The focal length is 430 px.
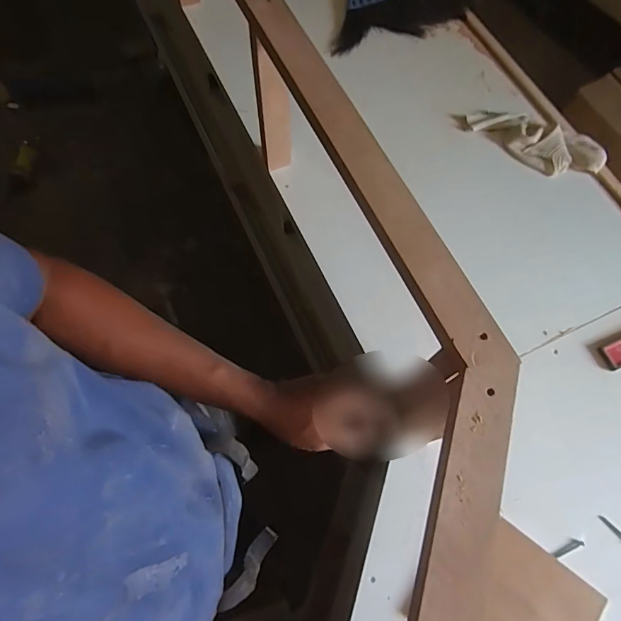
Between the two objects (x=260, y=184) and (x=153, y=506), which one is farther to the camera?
(x=260, y=184)

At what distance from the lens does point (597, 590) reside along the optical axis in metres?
0.555

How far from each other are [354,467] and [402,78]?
1032mm

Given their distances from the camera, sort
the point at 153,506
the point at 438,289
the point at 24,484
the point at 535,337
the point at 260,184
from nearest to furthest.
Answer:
the point at 24,484 → the point at 153,506 → the point at 438,289 → the point at 535,337 → the point at 260,184

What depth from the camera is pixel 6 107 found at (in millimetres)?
2109

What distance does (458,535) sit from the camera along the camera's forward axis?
12.84 inches

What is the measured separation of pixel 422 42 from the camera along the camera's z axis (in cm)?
96.8

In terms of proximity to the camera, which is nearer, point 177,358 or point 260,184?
point 177,358

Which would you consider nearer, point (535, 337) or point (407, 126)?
point (535, 337)

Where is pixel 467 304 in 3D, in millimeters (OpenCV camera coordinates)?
(145, -6, 395)

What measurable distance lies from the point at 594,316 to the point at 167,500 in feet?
2.343

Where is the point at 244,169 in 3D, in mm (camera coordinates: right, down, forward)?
(-265, -567, 1728)

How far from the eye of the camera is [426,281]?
0.408 meters

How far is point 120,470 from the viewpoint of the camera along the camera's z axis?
11.22 inches

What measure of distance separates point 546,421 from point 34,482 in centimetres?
66.8

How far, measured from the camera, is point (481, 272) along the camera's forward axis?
0.734 meters

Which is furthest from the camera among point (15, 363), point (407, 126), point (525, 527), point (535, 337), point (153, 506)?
point (407, 126)

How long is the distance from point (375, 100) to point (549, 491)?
77.4 cm

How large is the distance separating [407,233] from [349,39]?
2.441ft

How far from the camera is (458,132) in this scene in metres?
0.857

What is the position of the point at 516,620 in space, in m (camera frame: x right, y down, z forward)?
(0.266, 0.400, 0.547)

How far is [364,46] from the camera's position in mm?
953

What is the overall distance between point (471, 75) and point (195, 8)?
2.149ft
